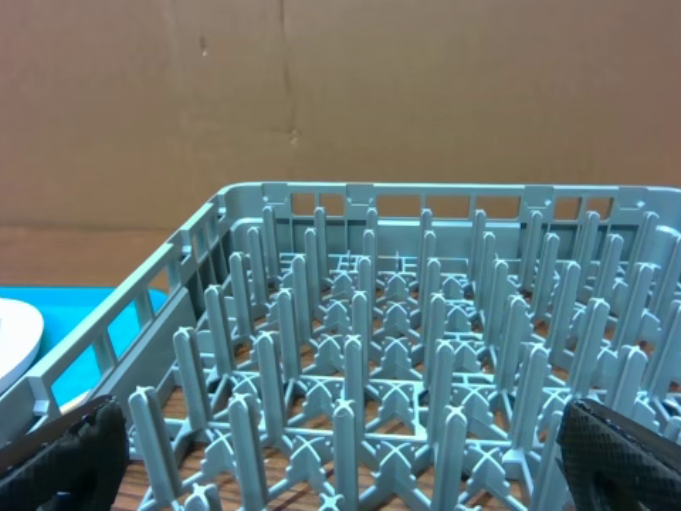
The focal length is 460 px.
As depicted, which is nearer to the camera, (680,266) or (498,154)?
(680,266)

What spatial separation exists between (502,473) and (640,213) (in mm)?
349

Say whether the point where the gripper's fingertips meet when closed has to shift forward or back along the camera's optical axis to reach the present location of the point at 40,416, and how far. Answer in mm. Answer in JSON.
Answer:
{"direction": "forward", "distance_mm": 146}

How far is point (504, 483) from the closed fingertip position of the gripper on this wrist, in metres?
0.21

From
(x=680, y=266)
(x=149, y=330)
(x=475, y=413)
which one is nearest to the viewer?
(x=475, y=413)

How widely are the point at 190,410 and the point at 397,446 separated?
14.1 centimetres

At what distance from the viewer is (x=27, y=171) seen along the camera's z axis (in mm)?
657

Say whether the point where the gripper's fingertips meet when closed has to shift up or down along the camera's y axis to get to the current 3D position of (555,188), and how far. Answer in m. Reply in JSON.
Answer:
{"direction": "up", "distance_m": 0.104}

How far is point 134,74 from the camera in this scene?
1.895 feet

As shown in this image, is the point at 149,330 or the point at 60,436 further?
the point at 149,330

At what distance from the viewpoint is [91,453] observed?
8.2cm

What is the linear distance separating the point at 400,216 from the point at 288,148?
6.93 inches

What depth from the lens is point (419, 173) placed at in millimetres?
584

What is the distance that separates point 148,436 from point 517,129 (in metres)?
0.50

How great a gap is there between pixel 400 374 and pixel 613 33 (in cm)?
43.8

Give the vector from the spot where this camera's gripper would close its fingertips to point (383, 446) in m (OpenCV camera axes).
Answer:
(0.026, 0.080, 0.181)

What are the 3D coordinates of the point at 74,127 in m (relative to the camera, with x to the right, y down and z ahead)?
(-0.359, -0.173, 0.619)

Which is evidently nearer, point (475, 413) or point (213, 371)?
point (475, 413)

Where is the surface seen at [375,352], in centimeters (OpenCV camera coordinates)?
(2.9, 8.2, 38.8)

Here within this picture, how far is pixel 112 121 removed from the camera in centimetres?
60.8

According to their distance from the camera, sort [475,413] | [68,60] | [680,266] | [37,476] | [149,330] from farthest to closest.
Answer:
[68,60] > [680,266] > [149,330] > [475,413] > [37,476]

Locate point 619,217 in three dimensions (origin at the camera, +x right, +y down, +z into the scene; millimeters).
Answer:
(291, -39, 475)

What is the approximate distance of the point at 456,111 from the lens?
1.797 ft

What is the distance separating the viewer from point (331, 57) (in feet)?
1.77

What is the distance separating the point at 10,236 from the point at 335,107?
51.0cm

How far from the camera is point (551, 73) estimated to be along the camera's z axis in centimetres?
51.7

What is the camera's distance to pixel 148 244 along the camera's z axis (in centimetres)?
63.1
